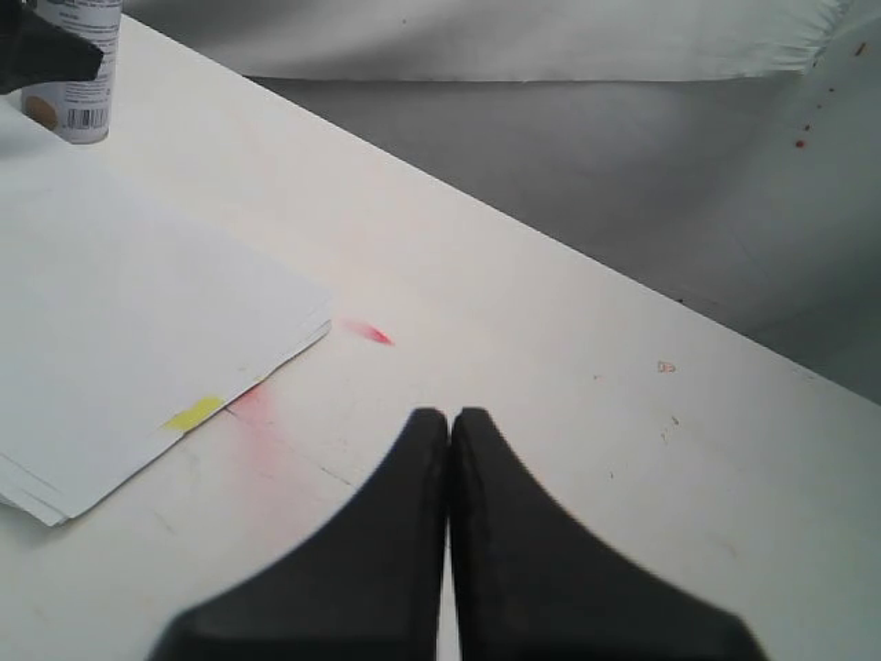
Q: How far in front of the end effector tip, along its axis, is the paper at <142, 317>? A rough figure will do. Answer in a sentence.
A: The forward offset of the paper at <142, 317> from the gripper's fingertips along the approach axis is 254 millimeters.
Q: Exercise: find the lateral displacement from the fingertips to the paper at <142, 317>. A rough figure will do. Answer in a sentence.
A: The arm's lateral step to align the jaws with the paper at <142, 317> is 164 millimeters to the left.
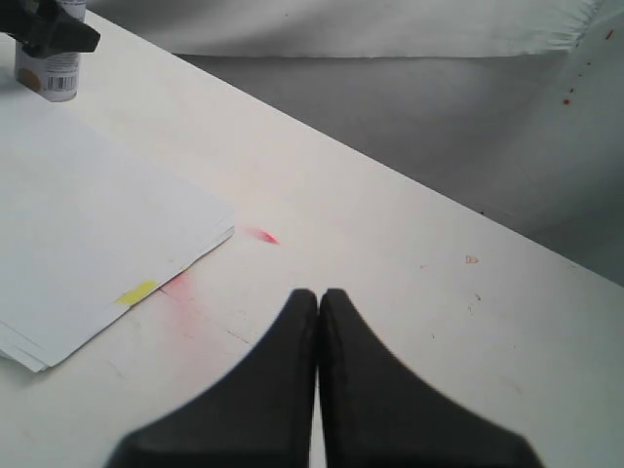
Q: How far in front of the end effector tip, along its axis, is the paper at <100, 226>? A rough figure will do. Answer in a sentence.
A: The forward offset of the paper at <100, 226> from the gripper's fingertips along the approach axis is 252 millimeters.
Q: Exercise: find the lateral displacement from the fingertips to the paper at <100, 226>. A rough figure will do. Answer in a sentence.
A: The arm's lateral step to align the jaws with the paper at <100, 226> is 163 millimeters to the left.
